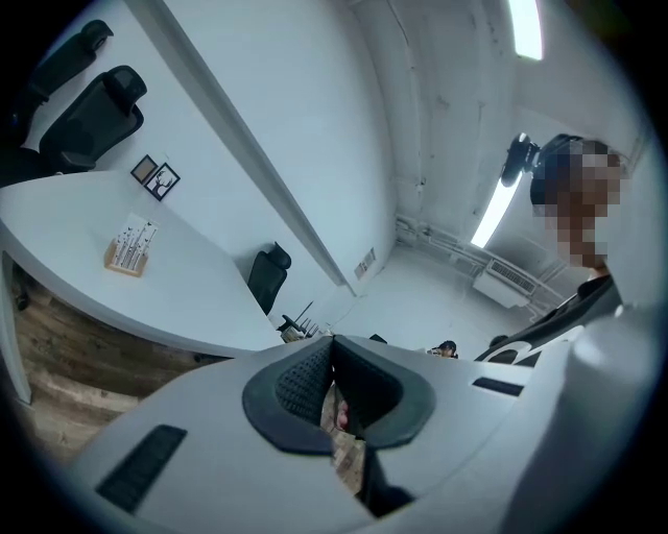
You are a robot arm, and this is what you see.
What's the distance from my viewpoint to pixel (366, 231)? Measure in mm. Approximately 2106 millimeters
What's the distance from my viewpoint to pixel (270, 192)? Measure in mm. Approximately 1131 millimeters
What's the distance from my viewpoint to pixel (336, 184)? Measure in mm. Approximately 1383 millimeters
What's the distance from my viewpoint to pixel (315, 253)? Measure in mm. Approximately 1813 millimeters
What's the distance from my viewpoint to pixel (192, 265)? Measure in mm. Approximately 521 millimeters
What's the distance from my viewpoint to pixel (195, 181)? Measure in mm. Approximately 742 millimeters
